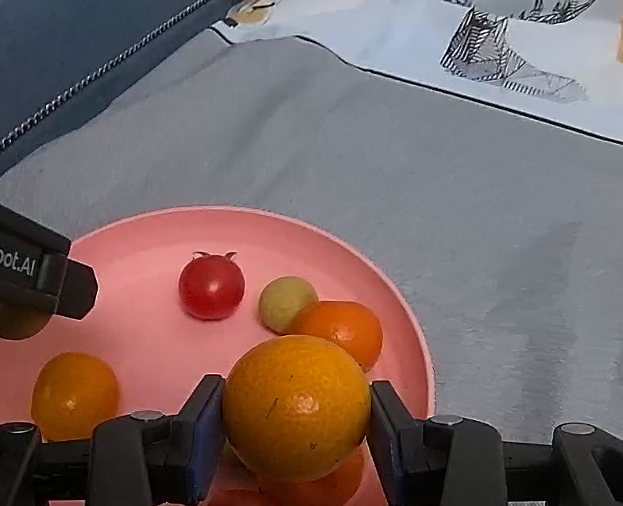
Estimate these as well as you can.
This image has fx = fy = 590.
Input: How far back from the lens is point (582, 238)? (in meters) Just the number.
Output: 0.321
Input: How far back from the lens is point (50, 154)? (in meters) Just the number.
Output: 0.345
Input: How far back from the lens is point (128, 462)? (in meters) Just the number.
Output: 0.080
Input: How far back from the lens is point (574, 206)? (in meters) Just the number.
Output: 0.341
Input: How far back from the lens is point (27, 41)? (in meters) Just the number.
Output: 0.326
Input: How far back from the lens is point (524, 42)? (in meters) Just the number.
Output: 0.466
